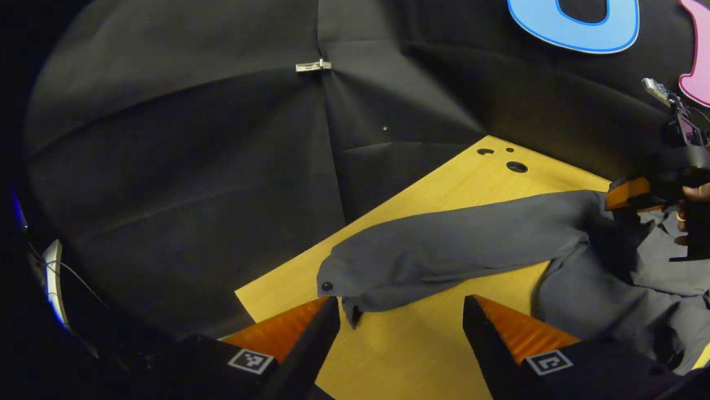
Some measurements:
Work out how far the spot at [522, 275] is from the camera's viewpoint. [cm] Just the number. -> 30
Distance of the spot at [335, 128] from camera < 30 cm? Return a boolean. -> false
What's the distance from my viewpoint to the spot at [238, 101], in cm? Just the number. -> 58
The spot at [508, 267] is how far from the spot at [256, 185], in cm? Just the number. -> 66
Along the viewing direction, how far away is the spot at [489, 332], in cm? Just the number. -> 10
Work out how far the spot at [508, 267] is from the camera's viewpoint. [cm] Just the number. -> 31
